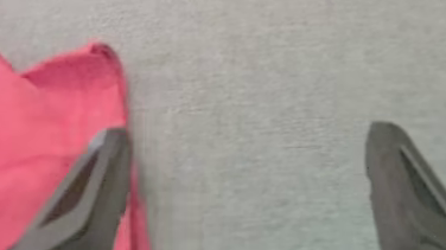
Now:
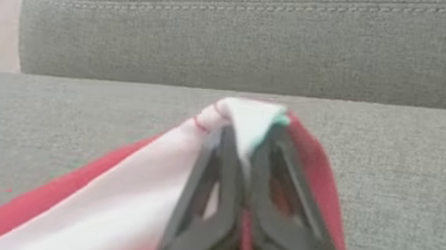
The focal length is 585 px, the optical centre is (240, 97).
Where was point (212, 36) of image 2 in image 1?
out of view
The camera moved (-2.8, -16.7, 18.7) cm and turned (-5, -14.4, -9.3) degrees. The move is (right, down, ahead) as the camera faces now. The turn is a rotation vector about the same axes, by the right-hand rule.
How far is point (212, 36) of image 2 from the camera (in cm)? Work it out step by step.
Same point in image 1: out of view, so can't triangulate
Depth by eye ≈ 38.9 cm
